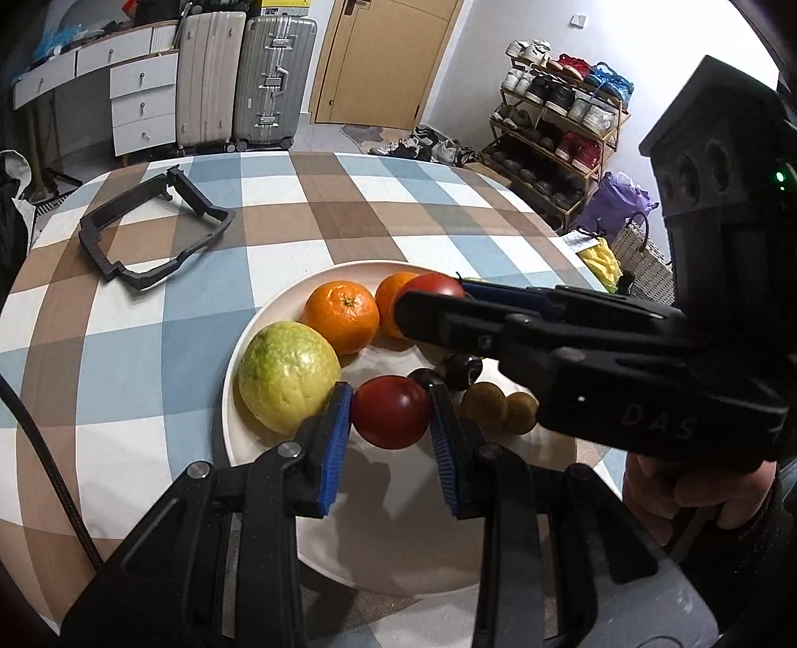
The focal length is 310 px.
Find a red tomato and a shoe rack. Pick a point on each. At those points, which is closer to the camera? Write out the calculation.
Red tomato: at (391, 412), depth ≈ 10.5 cm
Shoe rack: at (553, 125), depth ≈ 119.3 cm
Depths: 10.5 < 119.3
Answer: red tomato
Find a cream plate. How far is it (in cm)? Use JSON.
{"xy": [390, 515], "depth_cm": 12.3}
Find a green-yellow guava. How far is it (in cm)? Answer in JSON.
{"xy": [288, 377], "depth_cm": 11.2}
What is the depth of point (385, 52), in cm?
155.2
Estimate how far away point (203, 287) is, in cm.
18.3
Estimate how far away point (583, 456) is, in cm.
17.2
